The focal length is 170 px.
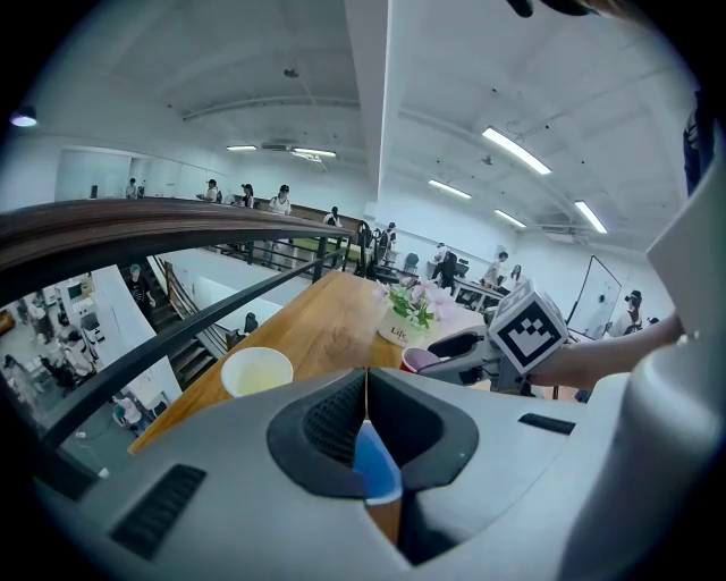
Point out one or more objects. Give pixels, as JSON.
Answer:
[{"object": "blue cup", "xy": [374, 466]}]

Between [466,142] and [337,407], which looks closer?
[337,407]

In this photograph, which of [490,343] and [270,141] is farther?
[270,141]

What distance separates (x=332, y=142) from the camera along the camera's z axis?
3.817m

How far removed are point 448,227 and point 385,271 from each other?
154.74 inches

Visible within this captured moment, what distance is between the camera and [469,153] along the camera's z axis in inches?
113.07

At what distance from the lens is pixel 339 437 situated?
76mm

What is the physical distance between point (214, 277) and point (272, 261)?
1.224m

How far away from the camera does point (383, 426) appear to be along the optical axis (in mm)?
85

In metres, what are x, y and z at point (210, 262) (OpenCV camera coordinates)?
(-2.894, -0.461, 2.588)

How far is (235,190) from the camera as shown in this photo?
4.691 m

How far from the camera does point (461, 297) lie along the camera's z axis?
3.022m

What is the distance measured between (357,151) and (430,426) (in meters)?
5.441

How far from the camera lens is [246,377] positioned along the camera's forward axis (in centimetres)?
15.8

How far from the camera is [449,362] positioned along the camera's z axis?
0.661ft

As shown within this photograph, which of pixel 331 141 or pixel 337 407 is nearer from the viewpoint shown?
pixel 337 407

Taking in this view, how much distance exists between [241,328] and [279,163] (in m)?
5.117

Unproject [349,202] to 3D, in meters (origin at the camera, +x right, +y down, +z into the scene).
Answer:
(-0.436, -2.661, 5.063)
